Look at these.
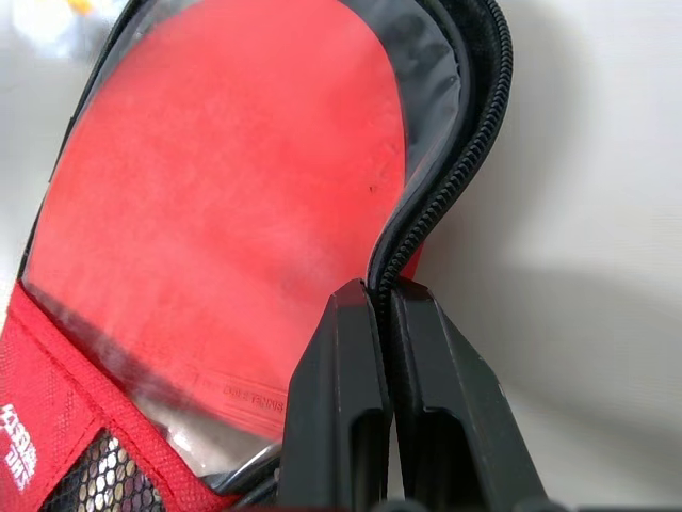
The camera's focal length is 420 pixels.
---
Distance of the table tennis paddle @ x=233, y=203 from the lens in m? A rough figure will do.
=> 0.13
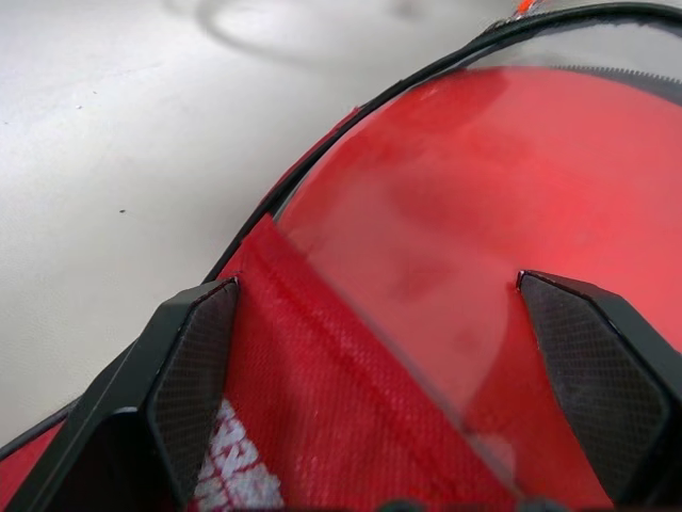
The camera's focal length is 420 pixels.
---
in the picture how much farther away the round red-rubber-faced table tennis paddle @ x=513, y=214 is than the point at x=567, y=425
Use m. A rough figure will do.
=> 0.03
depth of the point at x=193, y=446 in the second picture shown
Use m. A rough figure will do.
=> 0.07
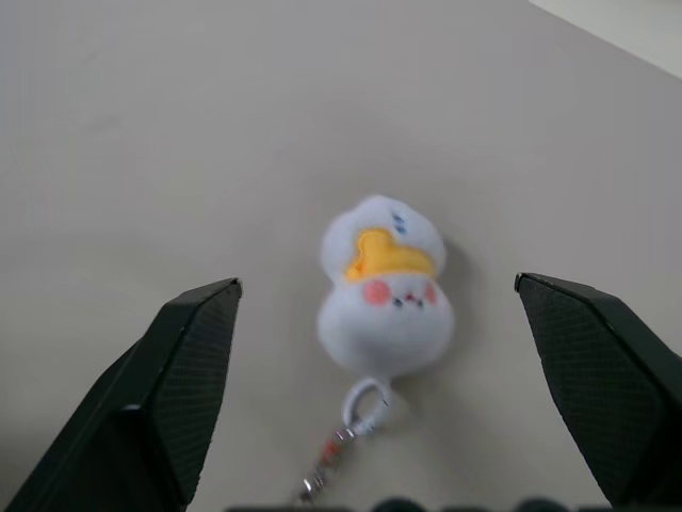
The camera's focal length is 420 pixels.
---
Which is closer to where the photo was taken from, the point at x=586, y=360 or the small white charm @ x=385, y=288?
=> point at x=586, y=360
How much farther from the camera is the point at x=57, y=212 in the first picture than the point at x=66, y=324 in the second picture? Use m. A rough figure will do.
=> 0.05
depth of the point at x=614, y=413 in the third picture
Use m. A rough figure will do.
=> 0.07
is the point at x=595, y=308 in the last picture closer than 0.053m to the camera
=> No.
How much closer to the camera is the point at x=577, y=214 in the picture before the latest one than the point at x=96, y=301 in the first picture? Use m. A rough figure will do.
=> 0.04
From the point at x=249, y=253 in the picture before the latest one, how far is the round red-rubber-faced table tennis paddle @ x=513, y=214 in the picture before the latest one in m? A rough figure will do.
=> 0.07
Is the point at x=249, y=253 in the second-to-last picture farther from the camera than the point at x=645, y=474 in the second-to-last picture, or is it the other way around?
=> point at x=249, y=253 in the second-to-last picture
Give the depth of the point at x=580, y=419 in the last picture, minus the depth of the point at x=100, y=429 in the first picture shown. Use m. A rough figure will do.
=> -0.05
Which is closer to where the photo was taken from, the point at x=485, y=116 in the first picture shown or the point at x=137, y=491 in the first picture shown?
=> point at x=485, y=116 in the first picture shown
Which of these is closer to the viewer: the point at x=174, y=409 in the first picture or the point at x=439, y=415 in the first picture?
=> point at x=439, y=415 in the first picture
